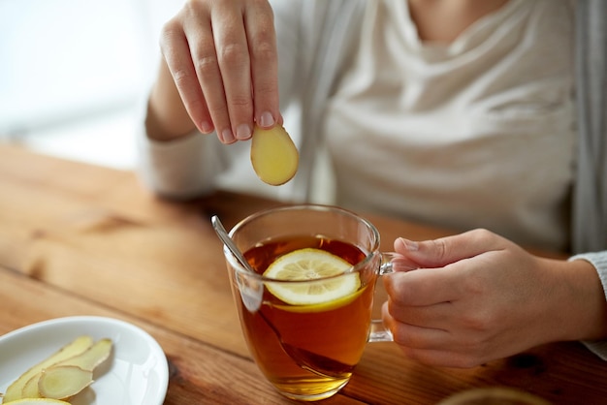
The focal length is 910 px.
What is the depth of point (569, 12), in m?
0.74
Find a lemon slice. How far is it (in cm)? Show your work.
Pixel: (311, 272)
Opposite edges: (264, 275), (360, 280)
Size in pixels = √((360 - 264)² + (280 - 275)²) = 96 px
Real size ≈ 5.4 cm
Depth = focal length · real size / size in pixels = 910 · 5.4 / 96 = 51.2 cm
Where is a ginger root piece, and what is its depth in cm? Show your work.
Pixel: (273, 155)
Opposite edges: (267, 130), (282, 183)
Size in pixels = √((282 - 267)² + (183 - 130)²) = 55 px
Real size ≈ 3.3 cm
Depth = focal length · real size / size in pixels = 910 · 3.3 / 55 = 54.6 cm
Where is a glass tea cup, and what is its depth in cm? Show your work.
Pixel: (298, 307)
Opposite edges: (302, 206), (311, 400)
Size in pixels = √((311 - 302)² + (400 - 206)²) = 194 px
Real size ≈ 10.8 cm
Depth = focal length · real size / size in pixels = 910 · 10.8 / 194 = 50.7 cm
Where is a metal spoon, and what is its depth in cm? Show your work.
Pixel: (292, 351)
Opposite edges: (210, 219), (327, 376)
Size in pixels = √((327 - 210)² + (376 - 219)²) = 196 px
Real size ≈ 10.9 cm
Depth = focal length · real size / size in pixels = 910 · 10.9 / 196 = 50.6 cm
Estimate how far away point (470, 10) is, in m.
0.78
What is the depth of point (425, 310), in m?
0.52
